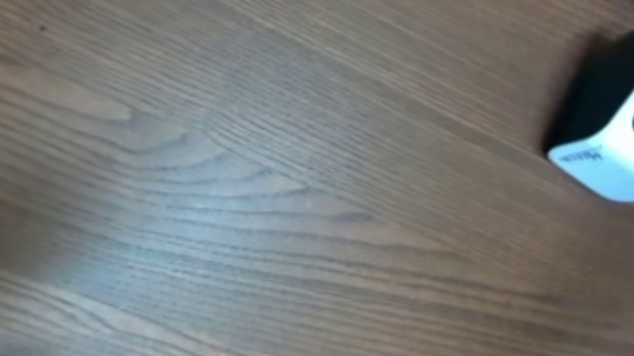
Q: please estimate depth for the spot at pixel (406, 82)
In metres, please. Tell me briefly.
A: In this image, the depth of the spot at pixel (406, 82) is roughly 0.473m.
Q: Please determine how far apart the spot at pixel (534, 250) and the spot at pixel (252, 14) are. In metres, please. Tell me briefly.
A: The straight-line distance between the spot at pixel (534, 250) and the spot at pixel (252, 14) is 0.293m.
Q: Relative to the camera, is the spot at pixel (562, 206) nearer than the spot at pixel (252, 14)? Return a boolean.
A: False
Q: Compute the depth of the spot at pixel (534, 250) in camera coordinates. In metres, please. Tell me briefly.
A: From the viewpoint of this photo, the spot at pixel (534, 250) is 0.522m away.
